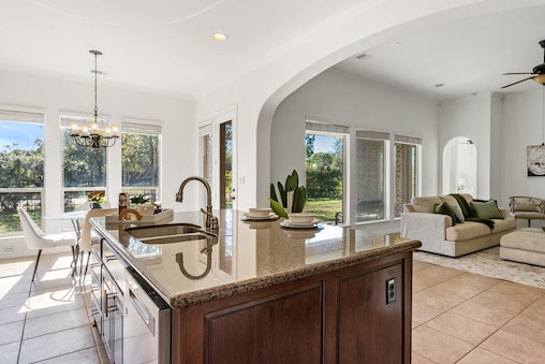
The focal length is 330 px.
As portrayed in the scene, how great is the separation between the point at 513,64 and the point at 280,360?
5701 millimetres

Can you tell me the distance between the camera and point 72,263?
14.0 feet

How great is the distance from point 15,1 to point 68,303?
2.80m

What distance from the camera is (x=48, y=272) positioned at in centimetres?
442

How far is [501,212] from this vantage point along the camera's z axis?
5.53 m

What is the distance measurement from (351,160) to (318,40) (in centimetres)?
278

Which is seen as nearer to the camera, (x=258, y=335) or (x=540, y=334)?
(x=258, y=335)

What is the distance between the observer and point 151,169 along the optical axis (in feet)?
20.4

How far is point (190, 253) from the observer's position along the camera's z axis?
1.43m

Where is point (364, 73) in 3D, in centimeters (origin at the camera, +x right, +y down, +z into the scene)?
(160, -188, 556)

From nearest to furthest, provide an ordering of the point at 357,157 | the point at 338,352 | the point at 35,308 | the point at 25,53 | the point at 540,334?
the point at 338,352 → the point at 540,334 → the point at 35,308 → the point at 25,53 → the point at 357,157

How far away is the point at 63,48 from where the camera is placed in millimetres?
4255

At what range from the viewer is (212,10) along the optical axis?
3177 millimetres

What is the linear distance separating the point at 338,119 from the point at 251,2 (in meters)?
2.99

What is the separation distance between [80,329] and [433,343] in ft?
8.93

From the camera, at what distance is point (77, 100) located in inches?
218

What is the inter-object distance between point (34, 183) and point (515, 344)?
6201 mm

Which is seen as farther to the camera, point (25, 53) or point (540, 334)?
point (25, 53)

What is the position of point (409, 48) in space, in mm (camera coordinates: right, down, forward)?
(1898, -1841, 4378)

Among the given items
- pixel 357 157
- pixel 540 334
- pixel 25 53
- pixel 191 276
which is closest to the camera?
pixel 191 276

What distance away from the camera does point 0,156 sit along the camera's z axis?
510cm

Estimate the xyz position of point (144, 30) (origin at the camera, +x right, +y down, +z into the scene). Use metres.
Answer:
(-1.38, -1.64, 3.68)

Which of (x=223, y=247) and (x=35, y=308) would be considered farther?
(x=35, y=308)
